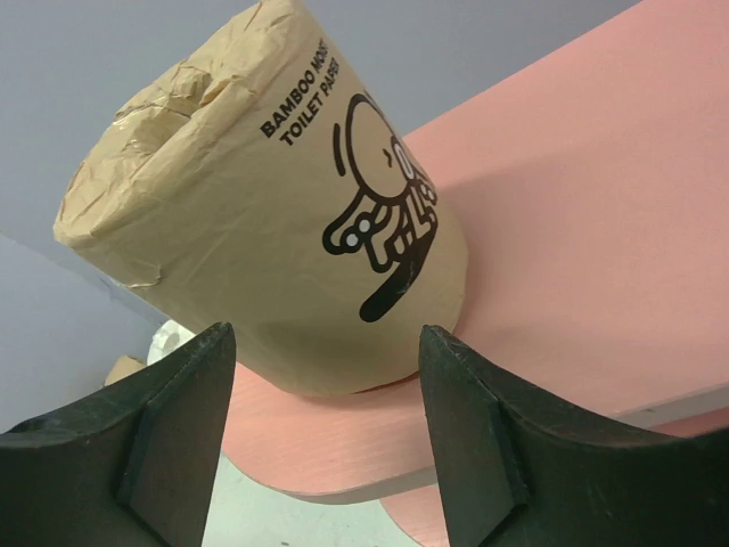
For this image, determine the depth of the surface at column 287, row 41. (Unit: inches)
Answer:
4.9 in
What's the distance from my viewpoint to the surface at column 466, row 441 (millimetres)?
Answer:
98 mm
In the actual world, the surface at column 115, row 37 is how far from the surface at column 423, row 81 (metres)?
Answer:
0.297 m
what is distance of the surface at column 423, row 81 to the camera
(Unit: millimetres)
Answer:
450 mm
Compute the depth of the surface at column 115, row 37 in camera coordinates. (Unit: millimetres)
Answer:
457 mm
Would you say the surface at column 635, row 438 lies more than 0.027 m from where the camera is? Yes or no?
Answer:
Yes
